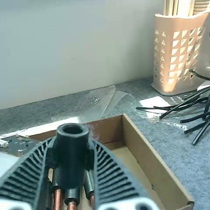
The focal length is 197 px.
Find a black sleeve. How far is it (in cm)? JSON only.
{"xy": [71, 150], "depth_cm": 11.0}
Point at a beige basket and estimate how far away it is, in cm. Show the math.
Pixel: (182, 48)
Endpoints: (182, 92), (185, 17)
Size in pixels = √((185 − 182)² + (92 − 17)²) = 75 px
Real size ≈ 15.7 cm
Distance from the camera = focal length × real size ÷ size in pixels = 197 × 15.7 ÷ 75 = 41.2 cm
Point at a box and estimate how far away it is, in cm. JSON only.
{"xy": [143, 150], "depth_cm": 25.2}
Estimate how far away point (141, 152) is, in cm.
26.2
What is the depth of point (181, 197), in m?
0.18
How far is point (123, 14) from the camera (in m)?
0.44
